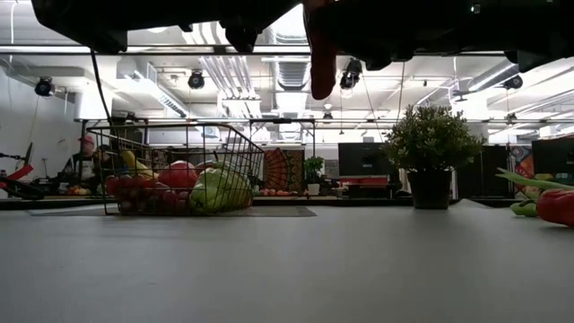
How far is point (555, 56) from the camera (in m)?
0.289
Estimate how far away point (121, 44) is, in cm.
29.4
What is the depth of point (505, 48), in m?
0.273
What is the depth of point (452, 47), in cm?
26.9
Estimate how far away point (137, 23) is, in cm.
28.6
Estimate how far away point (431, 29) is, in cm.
20.6
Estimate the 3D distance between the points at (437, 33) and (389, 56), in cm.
7.8
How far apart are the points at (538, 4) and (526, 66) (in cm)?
5.3
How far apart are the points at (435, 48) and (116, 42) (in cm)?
30.5
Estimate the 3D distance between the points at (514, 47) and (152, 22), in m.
0.342
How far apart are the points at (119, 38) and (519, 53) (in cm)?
39.0
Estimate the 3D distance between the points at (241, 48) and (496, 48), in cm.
26.7
